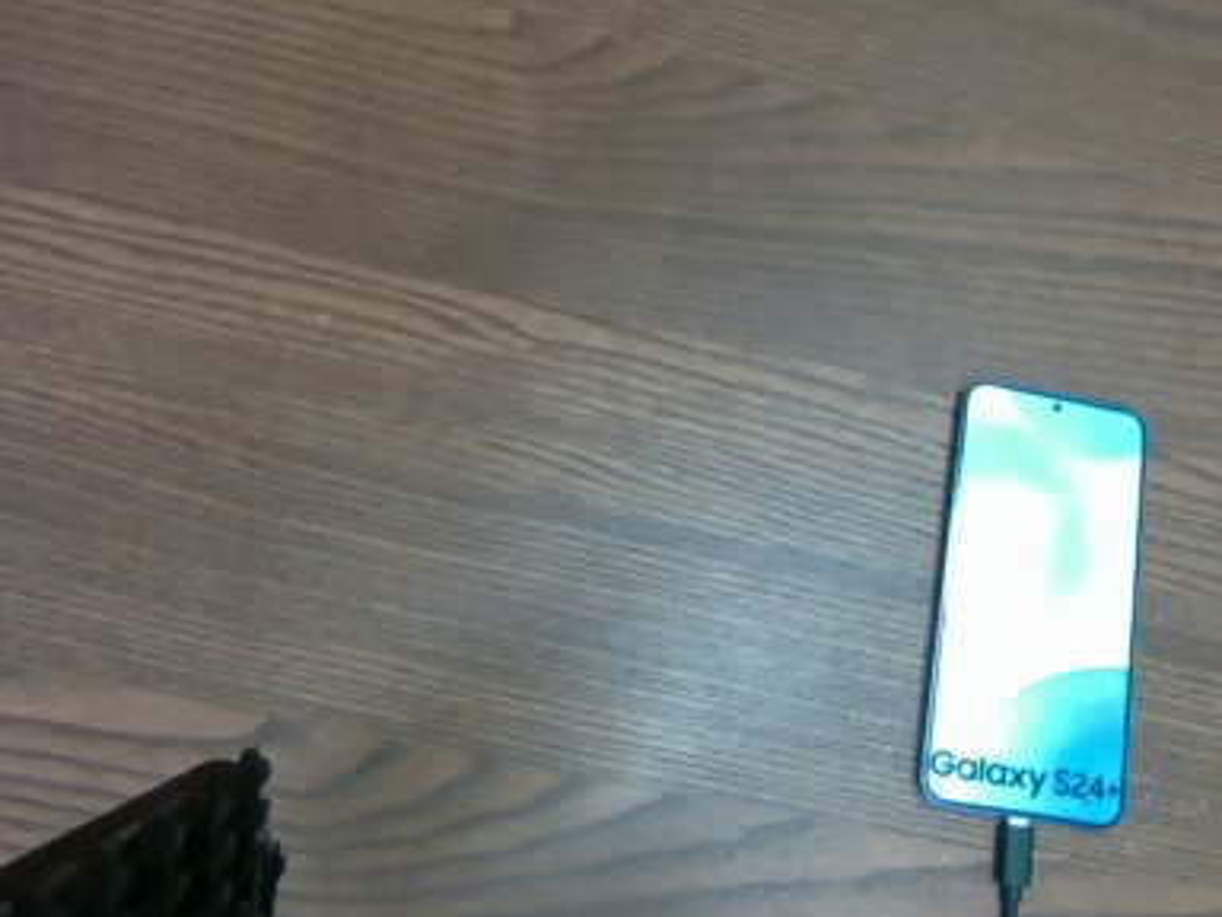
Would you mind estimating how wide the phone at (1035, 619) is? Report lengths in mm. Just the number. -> 74
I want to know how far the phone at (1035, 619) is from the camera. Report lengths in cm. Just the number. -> 38.1
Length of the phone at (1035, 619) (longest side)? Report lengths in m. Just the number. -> 0.155
